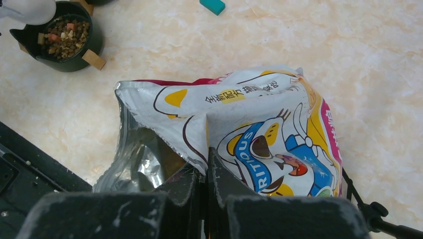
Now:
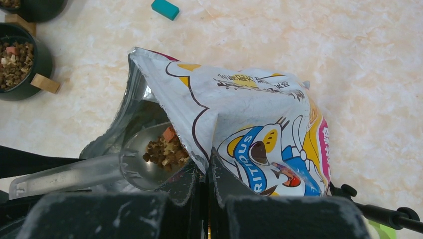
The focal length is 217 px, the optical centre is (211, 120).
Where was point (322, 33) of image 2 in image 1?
[370, 44]
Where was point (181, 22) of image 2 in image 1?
[225, 18]
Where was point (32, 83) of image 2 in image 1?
[83, 57]
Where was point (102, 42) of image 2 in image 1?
[149, 28]
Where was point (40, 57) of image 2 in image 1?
[93, 35]
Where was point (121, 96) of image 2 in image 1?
hidden
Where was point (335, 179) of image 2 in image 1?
[364, 196]
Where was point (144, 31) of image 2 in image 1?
[189, 22]
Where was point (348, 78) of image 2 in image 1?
[392, 94]
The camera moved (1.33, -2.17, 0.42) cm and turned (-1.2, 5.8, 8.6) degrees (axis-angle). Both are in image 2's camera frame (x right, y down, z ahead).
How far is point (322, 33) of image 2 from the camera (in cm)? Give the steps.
Match in image 1: (370, 44)
Lens distortion: small
With the camera's turn undone = (370, 44) rotated by (1.2, -5.8, -8.6) degrees = (327, 24)
Shift in y = 24 - 33 = -9 px, too small to triangulate
Estimated depth ≈ 44.0 cm
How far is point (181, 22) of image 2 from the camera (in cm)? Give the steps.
Match in image 1: (225, 18)
Lens distortion: small
With the camera's turn undone = (225, 18) rotated by (1.2, -5.8, -8.6) degrees = (187, 13)
Shift in y = 13 - 22 = -9 px, too small to triangulate
Estimated depth ≈ 43.3 cm
